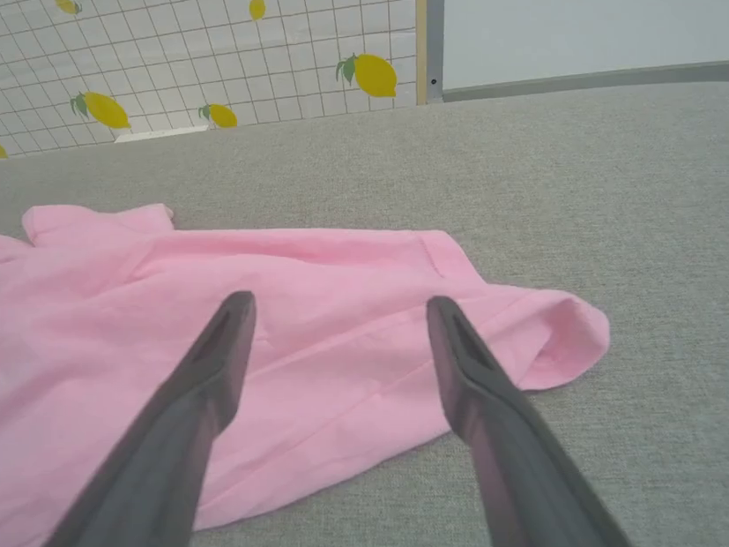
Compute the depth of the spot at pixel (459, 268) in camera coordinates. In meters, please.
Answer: 0.240
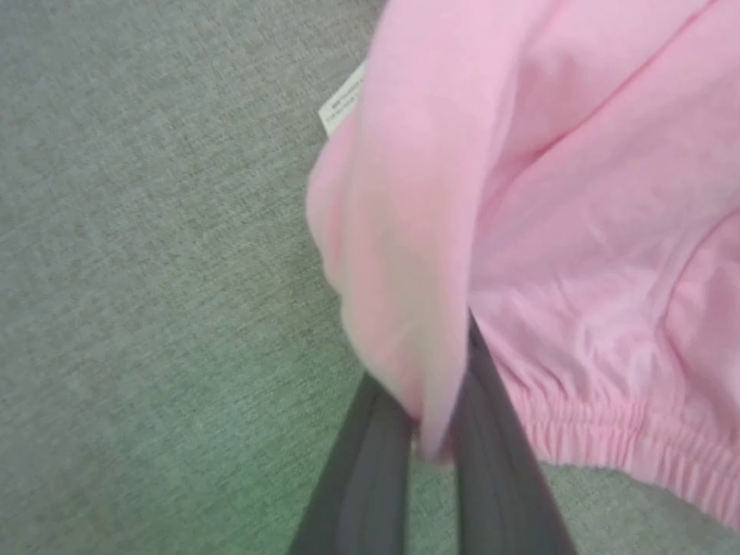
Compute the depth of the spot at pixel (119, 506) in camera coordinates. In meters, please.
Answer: 0.098
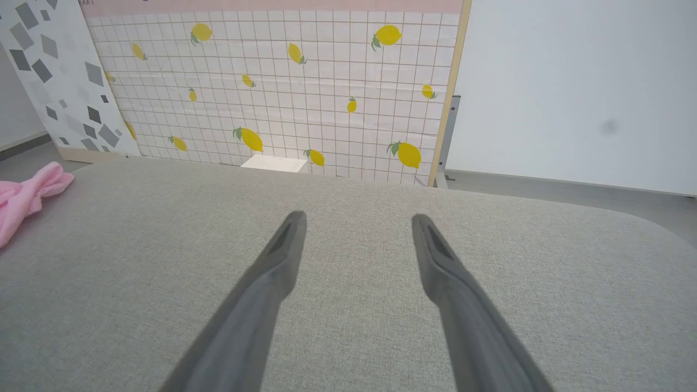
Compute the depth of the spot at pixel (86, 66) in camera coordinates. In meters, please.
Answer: 0.926
